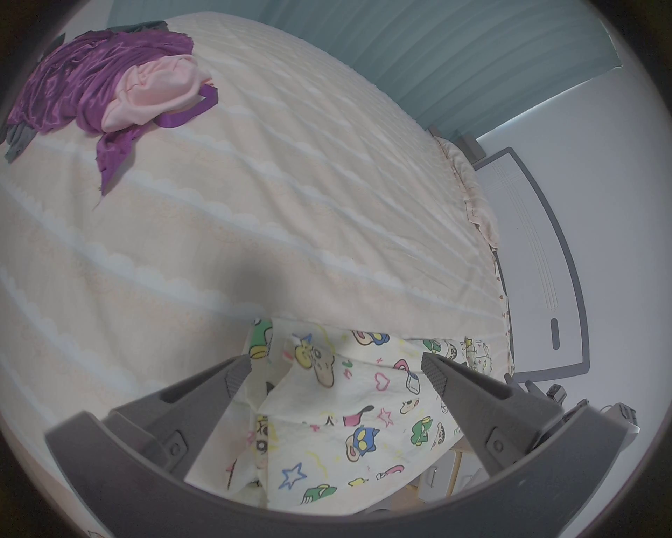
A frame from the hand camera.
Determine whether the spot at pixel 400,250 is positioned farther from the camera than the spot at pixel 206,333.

yep

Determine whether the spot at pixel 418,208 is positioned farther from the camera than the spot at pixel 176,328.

yep

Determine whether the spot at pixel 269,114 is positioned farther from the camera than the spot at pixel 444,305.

nope

